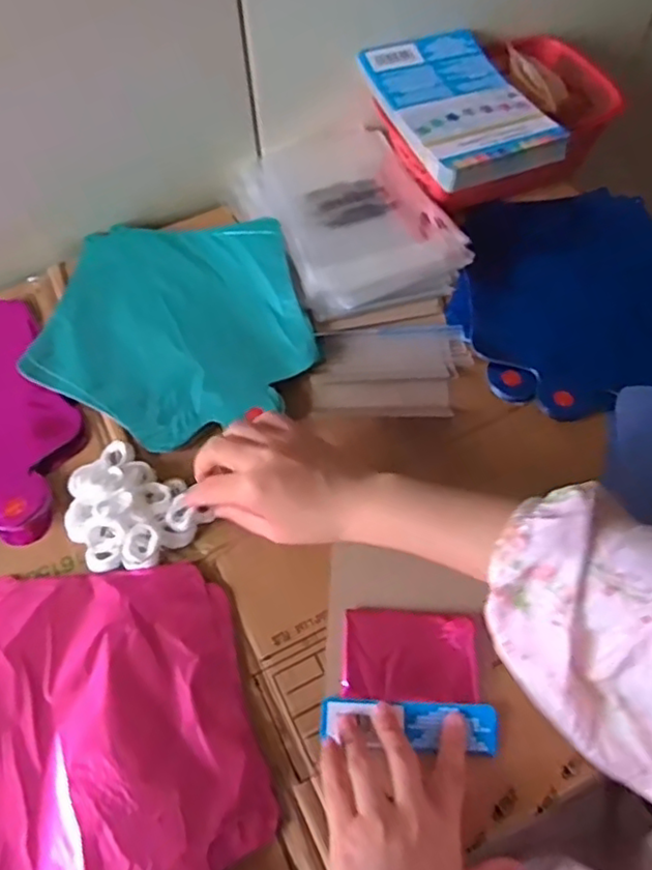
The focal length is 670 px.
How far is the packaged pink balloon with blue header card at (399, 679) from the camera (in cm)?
46.2
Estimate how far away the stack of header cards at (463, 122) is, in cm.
57.9
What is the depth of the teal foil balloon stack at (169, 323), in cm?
58.2
